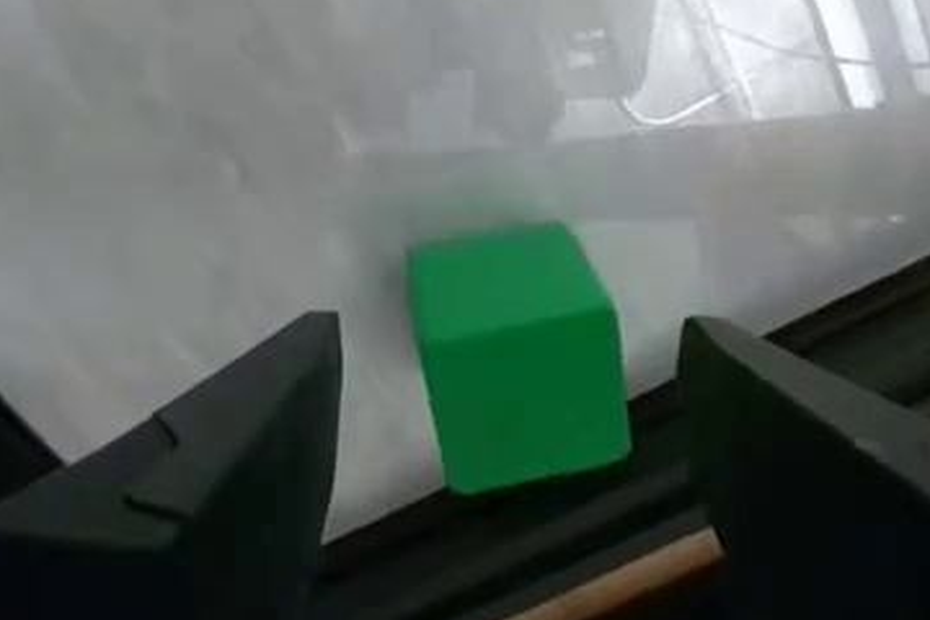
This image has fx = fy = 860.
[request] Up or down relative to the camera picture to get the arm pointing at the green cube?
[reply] Down.
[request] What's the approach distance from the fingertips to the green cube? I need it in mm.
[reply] 18 mm.
